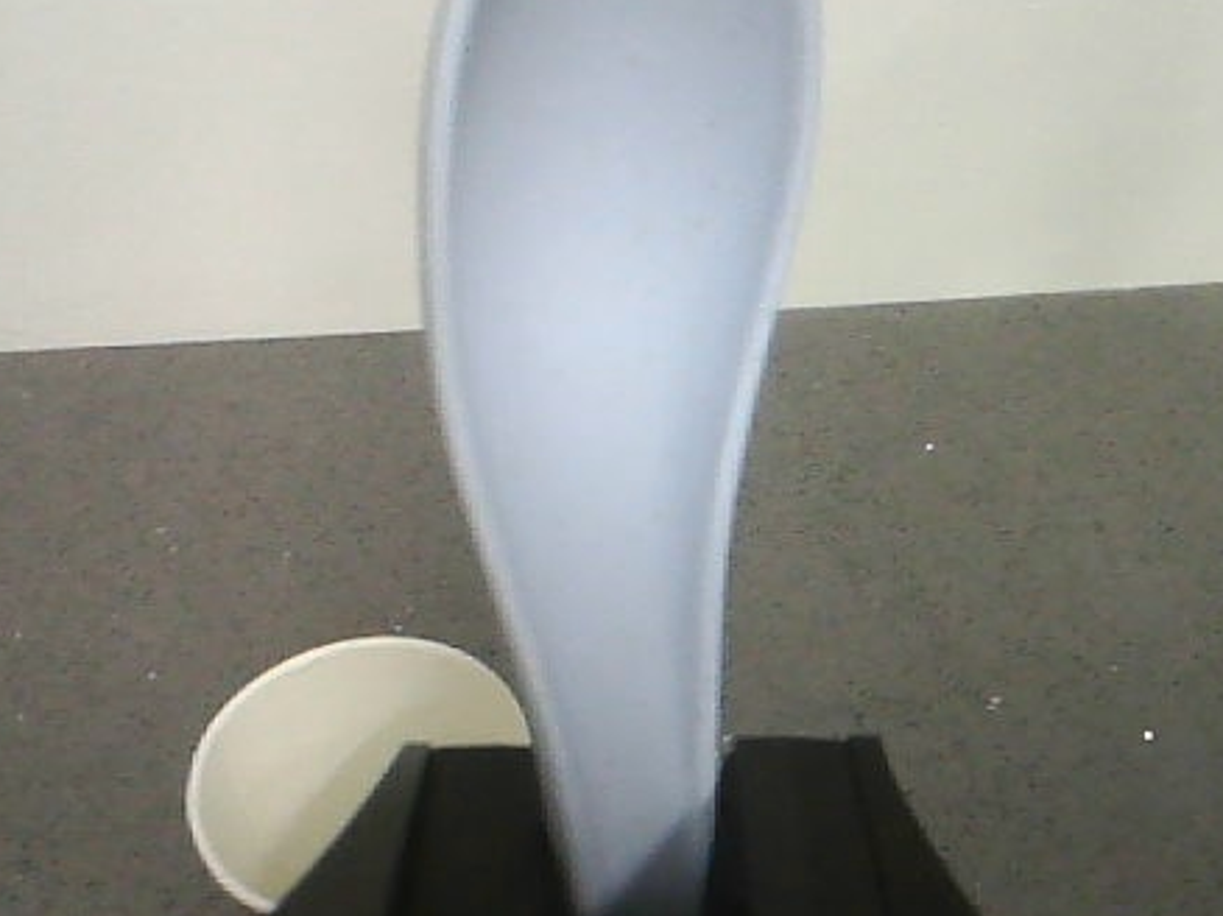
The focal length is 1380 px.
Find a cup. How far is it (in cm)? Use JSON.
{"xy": [350, 758], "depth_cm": 41.9}
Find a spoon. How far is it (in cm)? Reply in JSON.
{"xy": [618, 297], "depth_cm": 11.0}
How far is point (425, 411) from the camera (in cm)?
67.7
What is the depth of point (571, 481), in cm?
10.5
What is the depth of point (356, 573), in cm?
59.5
